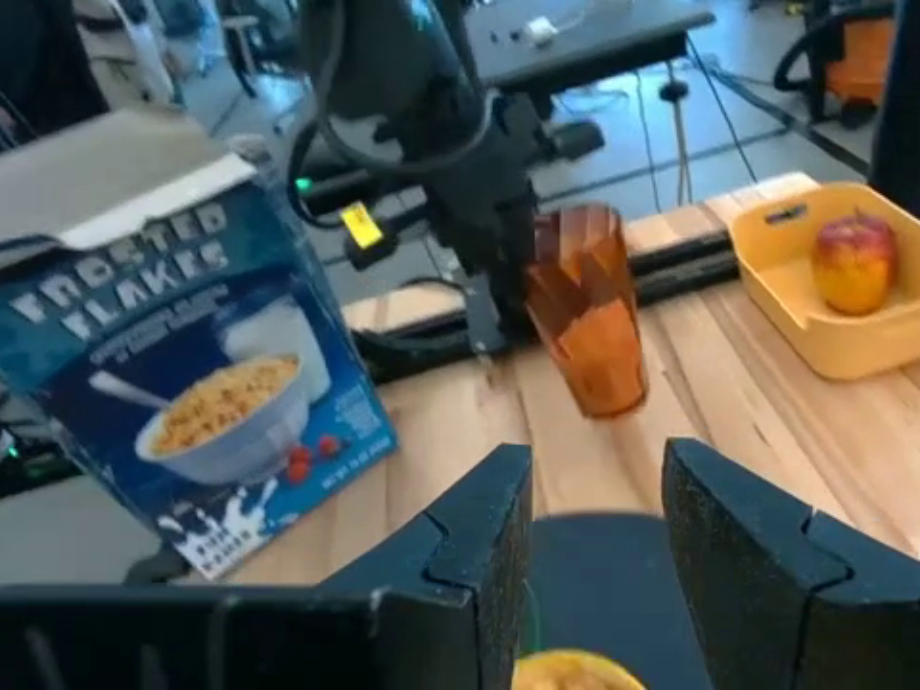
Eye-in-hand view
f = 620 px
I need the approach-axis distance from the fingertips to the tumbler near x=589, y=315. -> 0.342 metres
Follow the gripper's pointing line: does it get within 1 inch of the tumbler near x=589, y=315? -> No
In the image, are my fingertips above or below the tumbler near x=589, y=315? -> Below
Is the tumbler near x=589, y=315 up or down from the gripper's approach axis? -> Down
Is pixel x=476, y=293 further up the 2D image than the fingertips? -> Yes
